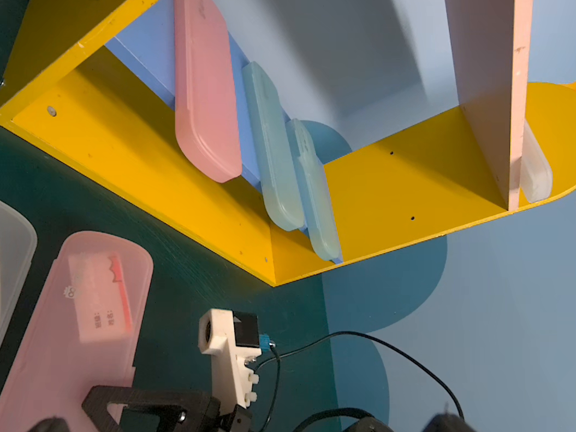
Distance of the surface at (104, 139) relative to the surface at (368, 238)?
Roughly 43.5 centimetres.
Tell me the distance from the viewpoint to the surface at (104, 139).
Roughly 38.8 centimetres.
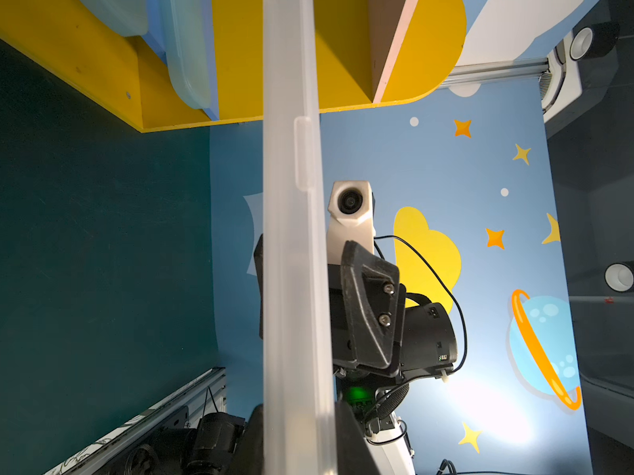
Distance of the surface at (224, 206) relative to the surface at (149, 90)?
Roughly 33.8 centimetres.
Tell me the distance from the viewpoint to the surface at (300, 112).
Roughly 9.0 centimetres.
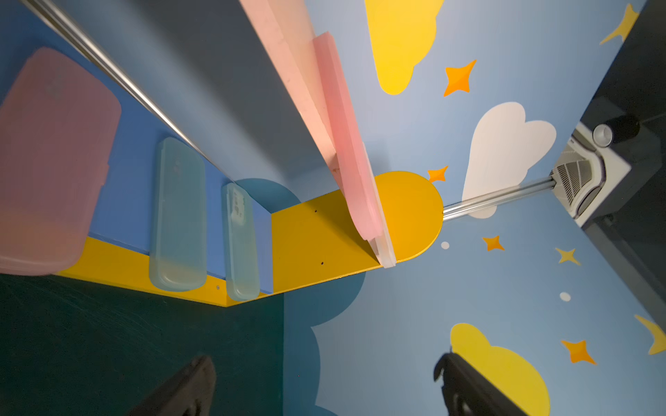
Distance of the surface at (474, 104) relative to the surface at (411, 382)?
Roughly 67.6 centimetres.
Tell me the distance from the viewpoint to the surface at (426, 201).
Roughly 47.5 centimetres.
